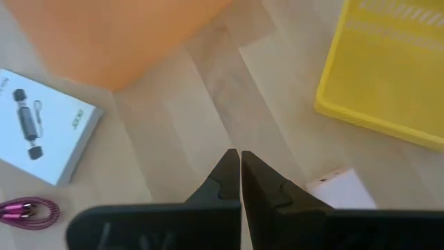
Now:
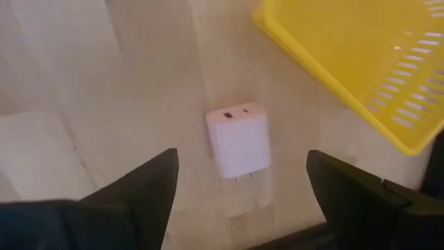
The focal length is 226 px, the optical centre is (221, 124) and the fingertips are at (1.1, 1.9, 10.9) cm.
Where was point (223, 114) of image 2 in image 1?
[319, 181]
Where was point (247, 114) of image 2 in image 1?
[338, 174]
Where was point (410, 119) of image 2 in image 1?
out of view
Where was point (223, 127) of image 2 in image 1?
[322, 188]
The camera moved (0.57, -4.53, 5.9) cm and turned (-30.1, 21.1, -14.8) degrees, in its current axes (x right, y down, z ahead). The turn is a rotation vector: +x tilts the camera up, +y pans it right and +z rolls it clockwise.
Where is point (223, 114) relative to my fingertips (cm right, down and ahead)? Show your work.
Same point in image 1: (319, 181)
Lens distortion: small
Corrected for the turn = (319, 181) rotated by (30.1, -21.1, 14.8) degrees = (228, 71)
Shift in y = 71 − 114 = -43 px
Pixels from centre = 71 − 124 = -53 px
Depth = (focal length × move down − pixels from centre × move ahead) ÷ shift = (226 × (-4.53) − (-53) × 5.9) ÷ (-43) = (-1023.78 − (-312.7)) ÷ (-43) = -711.08 ÷ (-43) = 16.5 cm
Right of the camera = (x − centre x) × depth ÷ focal length = (223 − 221) × 16.5 ÷ 226 = 0.1 cm
Down from the camera = (y − centre y) × depth ÷ focal length = (114 − 124) × 16.5 ÷ 226 = -0.7 cm
From the fingertips = (right, down, depth) − fingertips = (0.1, -0.7, 16.5) − (1.1, 1.9, 10.9) = (-1.0, -2.6, 5.6) cm
Would the fingertips close on that exact spot? no
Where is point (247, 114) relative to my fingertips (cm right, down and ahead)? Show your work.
Same point in image 1: (338, 174)
Lens distortion: small
Corrected for the turn = (338, 174) rotated by (30.1, -21.1, 14.8) degrees = (245, 69)
Shift in y = 69 − 114 = -45 px
Pixels from centre = 69 − 124 = -55 px
Depth = (focal length × move down − pixels from centre × move ahead) ÷ shift = (226 × (-4.53) − (-55) × 5.9) ÷ (-45) = (-1023.78 − (-324.5)) ÷ (-45) = -699.28 ÷ (-45) = 15.5 cm
Right of the camera = (x − centre x) × depth ÷ focal length = (247 − 221) × 15.5 ÷ 226 = 1.8 cm
Down from the camera = (y − centre y) × depth ÷ focal length = (114 − 124) × 15.5 ÷ 226 = -0.7 cm
From the fingertips = (right, down, depth) − fingertips = (1.8, -0.7, 15.5) − (1.1, 1.9, 10.9) = (0.7, -2.6, 4.6) cm
Would the fingertips close on that exact spot? no
